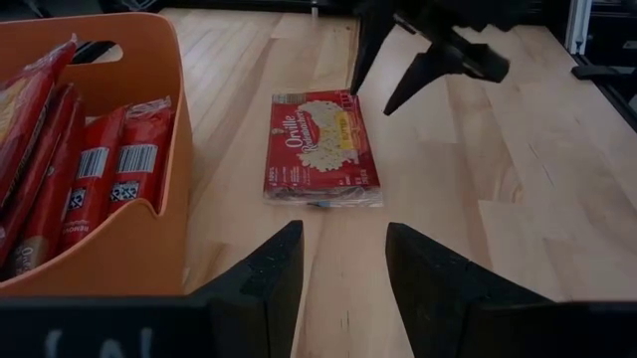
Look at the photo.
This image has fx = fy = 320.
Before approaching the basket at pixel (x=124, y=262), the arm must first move 114 mm to the left and 42 mm down.
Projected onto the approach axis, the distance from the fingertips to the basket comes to 48 mm.
